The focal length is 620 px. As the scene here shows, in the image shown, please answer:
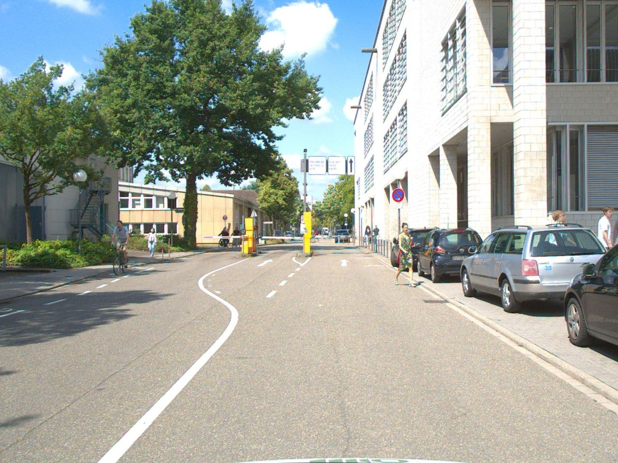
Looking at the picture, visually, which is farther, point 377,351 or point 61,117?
point 61,117

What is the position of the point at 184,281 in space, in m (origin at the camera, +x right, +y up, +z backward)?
(-3.77, -1.45, -19.03)

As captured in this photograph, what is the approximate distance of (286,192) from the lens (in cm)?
7808

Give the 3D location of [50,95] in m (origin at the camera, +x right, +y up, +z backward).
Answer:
(-11.21, 5.62, -27.35)

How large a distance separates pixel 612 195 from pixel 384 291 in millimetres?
10624

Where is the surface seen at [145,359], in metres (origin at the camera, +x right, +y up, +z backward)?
(-1.91, -1.42, -7.33)

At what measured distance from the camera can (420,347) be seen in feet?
26.5

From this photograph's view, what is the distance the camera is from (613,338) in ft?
23.4

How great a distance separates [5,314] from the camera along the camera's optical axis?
38.9ft

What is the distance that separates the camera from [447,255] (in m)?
17.2

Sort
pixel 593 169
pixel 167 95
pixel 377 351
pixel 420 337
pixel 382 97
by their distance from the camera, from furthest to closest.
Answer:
pixel 382 97
pixel 167 95
pixel 593 169
pixel 420 337
pixel 377 351

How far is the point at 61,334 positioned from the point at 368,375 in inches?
197

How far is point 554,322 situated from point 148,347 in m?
6.26

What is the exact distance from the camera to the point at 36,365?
7.09 metres

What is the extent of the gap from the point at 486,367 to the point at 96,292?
1175cm

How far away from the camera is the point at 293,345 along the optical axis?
325 inches

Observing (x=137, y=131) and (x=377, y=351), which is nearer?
(x=377, y=351)

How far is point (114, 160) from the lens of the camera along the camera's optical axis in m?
41.6

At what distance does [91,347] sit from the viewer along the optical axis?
811 centimetres

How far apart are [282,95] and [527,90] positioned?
26656mm

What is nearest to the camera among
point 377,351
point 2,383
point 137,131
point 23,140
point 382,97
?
point 2,383

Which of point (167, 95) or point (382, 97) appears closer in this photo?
point (167, 95)

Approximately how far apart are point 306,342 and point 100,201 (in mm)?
39033
